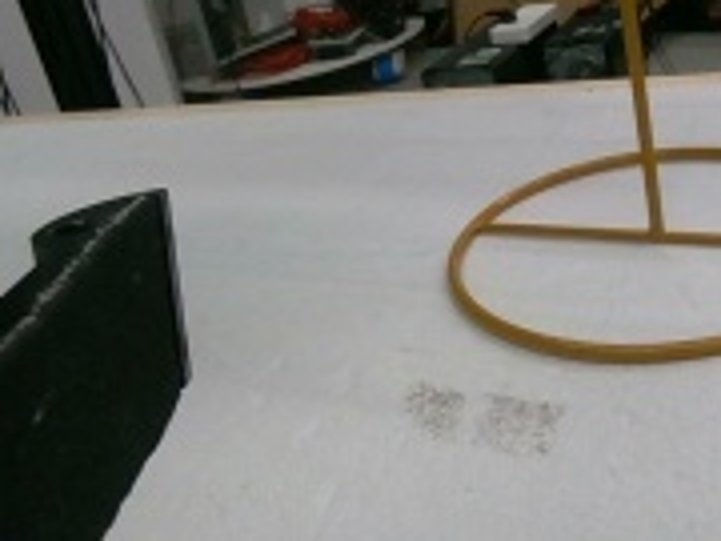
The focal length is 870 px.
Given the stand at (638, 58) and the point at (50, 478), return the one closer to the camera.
It looks like the point at (50, 478) is nearer.
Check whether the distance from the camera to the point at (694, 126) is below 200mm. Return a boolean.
False
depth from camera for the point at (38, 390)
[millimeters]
It's roughly 74mm from the lens.
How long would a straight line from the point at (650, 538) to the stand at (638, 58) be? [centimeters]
16cm or so.
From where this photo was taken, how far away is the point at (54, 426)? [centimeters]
Roughly 8cm from the viewpoint.
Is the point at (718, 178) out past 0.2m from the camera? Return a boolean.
True
